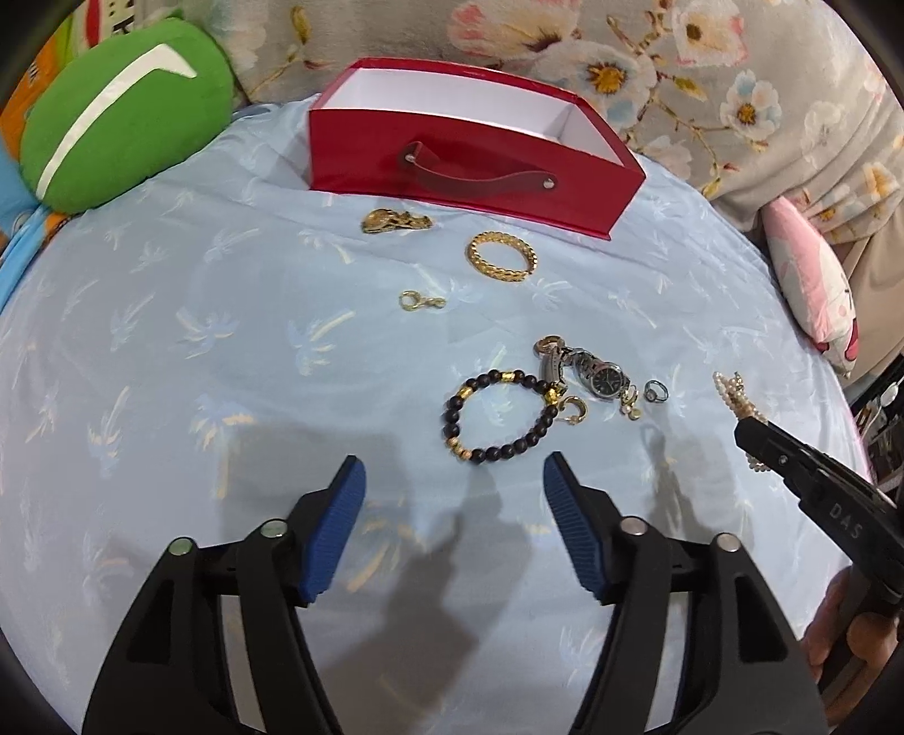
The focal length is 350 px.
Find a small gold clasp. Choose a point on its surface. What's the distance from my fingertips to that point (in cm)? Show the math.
Where the fingertips would meet: at (451, 457), depth ≈ 13.1 cm
Small gold clasp: at (409, 299), depth ≈ 23.2 cm
Forward = object depth − fingertip depth = 23.2 − 13.1 = 10.1 cm
Right of the fingertips ≈ -2.8 cm
Down from the fingertips ≈ -8.0 cm
Total distance = √(forward² + right² + down²) = √(10.1² + (-2.8)² + (-8.0)²) = 13.2 cm
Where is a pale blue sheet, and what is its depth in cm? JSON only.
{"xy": [208, 338], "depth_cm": 18.1}
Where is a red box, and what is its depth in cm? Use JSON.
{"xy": [406, 128], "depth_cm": 24.2}
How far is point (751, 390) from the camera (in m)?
0.271
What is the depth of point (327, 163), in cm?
26.6
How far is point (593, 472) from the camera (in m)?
0.186
